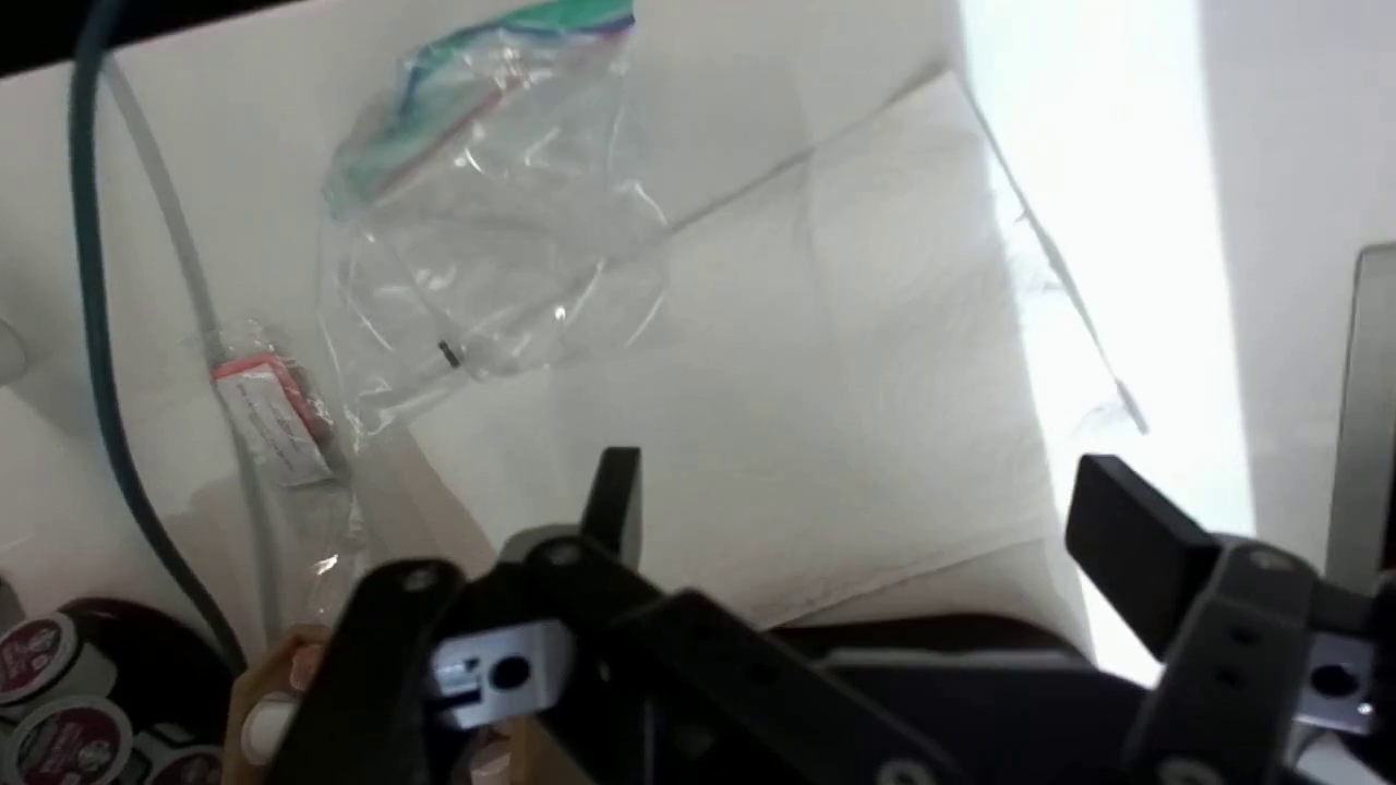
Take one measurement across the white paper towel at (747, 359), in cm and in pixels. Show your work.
Real size: about 18.1 cm
Edge pixels: (673, 236), (882, 585)
Size in the image = sqrt((882 - 673)^2 + (585 - 236)^2) = 407 px
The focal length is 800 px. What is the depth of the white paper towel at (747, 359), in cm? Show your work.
Distance = focal length * real size / size in the image = 800 * 18.1 / 407 = 35.6 cm
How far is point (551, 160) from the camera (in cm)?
31.4
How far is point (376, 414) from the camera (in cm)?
38.5
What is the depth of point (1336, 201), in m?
0.265
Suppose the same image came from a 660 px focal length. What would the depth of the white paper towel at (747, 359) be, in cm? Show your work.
Distance = focal length * real size / size in the image = 660 * 18.1 / 407 = 29.4 cm
